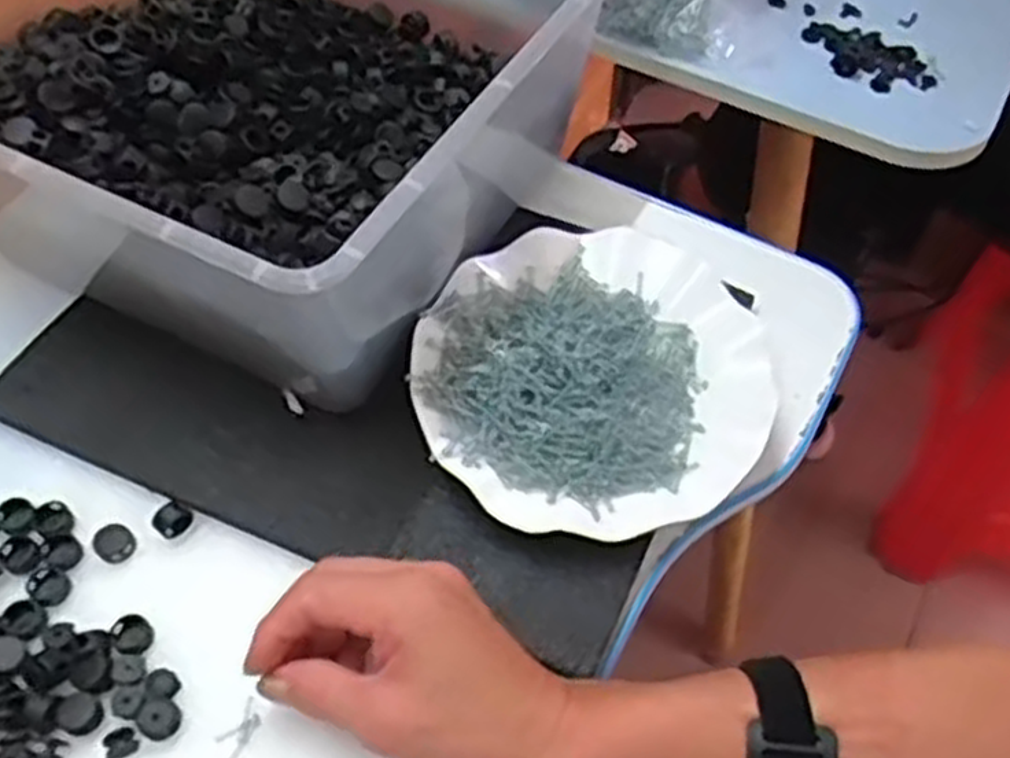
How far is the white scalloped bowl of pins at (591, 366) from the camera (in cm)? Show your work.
Edge pixels: (408, 392), (778, 392)
Actual size ≈ 19.3 cm
Apparent size = 778 - 408 = 370 px
Focal length ≈ 1000 px
Depth = focal length * actual size / apparent size = 1000 * 19.3 / 370 = 52.2 cm
